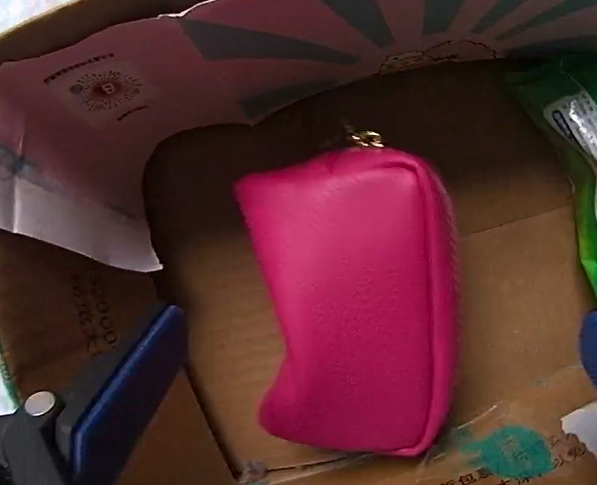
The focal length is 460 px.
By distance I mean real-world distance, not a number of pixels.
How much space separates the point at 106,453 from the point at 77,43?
9.9cm

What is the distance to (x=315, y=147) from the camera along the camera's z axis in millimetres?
184

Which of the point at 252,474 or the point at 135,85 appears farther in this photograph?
the point at 252,474

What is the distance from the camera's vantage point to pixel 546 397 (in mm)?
155

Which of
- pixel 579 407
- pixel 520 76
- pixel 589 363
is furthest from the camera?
pixel 520 76

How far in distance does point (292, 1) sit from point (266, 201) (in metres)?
0.056

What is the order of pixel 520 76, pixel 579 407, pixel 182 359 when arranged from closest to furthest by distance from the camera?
1. pixel 182 359
2. pixel 579 407
3. pixel 520 76

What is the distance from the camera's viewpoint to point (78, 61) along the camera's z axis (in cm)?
11.5

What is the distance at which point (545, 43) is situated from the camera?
0.154 meters

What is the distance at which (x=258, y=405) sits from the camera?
0.628ft

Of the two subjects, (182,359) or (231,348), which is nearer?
(182,359)

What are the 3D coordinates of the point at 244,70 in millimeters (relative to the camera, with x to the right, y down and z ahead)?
(-19, -54, 141)

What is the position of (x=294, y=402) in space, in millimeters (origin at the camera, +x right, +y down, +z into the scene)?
(-3, 52, 144)

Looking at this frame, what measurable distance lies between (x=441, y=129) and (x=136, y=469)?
0.564 feet

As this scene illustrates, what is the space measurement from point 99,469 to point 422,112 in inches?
6.62

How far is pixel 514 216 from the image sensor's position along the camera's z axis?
0.180m

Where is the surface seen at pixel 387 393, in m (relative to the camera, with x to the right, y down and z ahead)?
(0.026, 0.047, 0.138)

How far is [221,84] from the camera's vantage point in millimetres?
147

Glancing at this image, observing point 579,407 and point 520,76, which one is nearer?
point 579,407

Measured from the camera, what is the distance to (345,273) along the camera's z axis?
128mm

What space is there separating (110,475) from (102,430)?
0.010m

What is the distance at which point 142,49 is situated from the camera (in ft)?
0.380

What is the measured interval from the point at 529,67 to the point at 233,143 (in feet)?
0.425
